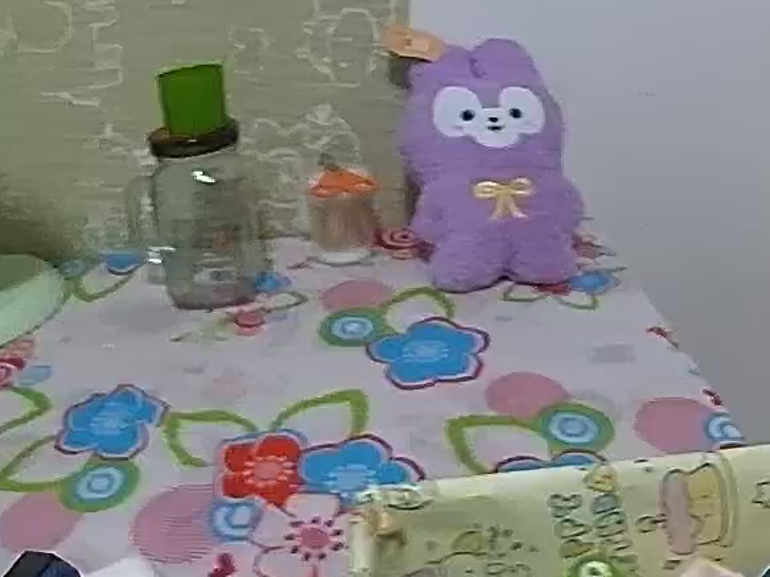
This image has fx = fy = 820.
1. Could the gripper sweep through the whole right half of the photo and hit the purple plush toy?
Yes
2. As a diptych made by cutting this image in two, which panel shows the purple plush toy, left or right?
Right
